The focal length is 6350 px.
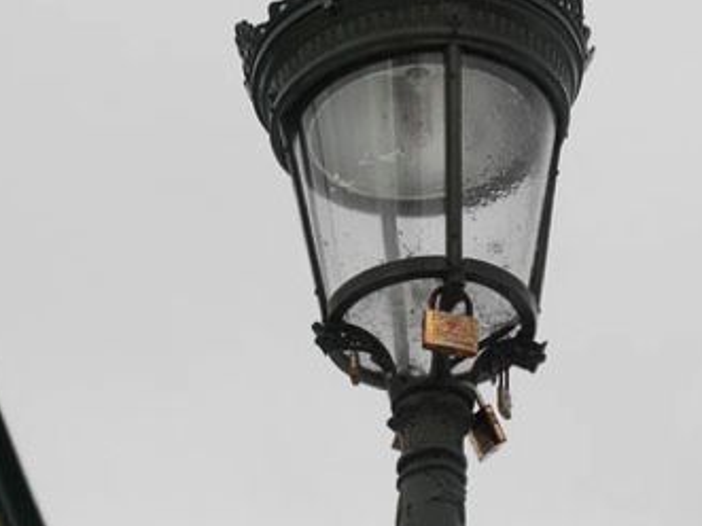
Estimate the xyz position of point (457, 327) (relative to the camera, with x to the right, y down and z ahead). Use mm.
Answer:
(221, 135, 13248)

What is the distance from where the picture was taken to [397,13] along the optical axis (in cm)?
1401

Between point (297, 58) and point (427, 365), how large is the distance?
0.97 m

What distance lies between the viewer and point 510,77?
46.4ft

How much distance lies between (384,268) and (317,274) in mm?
468

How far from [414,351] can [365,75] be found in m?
0.73

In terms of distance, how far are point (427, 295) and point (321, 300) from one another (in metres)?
0.45

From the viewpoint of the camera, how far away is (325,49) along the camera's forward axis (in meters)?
14.1

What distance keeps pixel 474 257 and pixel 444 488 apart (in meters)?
0.54

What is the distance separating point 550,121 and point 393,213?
2.03 feet

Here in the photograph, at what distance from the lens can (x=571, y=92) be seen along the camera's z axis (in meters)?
14.5

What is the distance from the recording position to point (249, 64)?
1465 cm

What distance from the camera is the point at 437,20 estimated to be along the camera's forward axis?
45.9ft

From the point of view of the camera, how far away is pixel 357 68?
14.0m

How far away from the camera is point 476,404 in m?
13.7

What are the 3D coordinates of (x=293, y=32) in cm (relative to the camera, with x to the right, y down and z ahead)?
(-13, -52, 1430)

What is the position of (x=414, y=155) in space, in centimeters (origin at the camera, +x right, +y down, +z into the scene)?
(14, -23, 1379)

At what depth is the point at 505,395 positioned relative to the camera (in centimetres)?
1376
